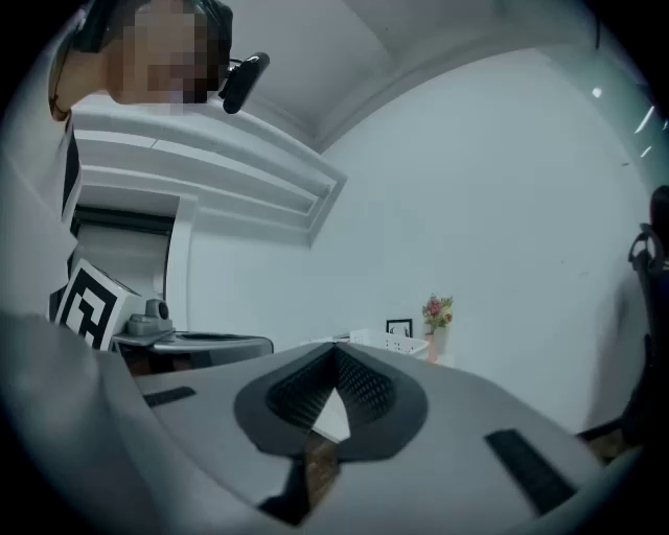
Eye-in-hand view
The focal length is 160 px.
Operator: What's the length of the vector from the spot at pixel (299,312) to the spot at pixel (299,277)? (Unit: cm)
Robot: 25.1 cm
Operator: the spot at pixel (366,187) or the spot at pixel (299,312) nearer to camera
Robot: The spot at pixel (366,187)
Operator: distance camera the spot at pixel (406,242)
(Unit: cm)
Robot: 74.2 cm
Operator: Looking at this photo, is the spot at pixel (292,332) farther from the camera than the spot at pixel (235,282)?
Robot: Yes
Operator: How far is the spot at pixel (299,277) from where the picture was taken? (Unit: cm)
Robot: 111.2 cm
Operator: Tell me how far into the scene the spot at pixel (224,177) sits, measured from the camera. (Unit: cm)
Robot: 80.0 cm
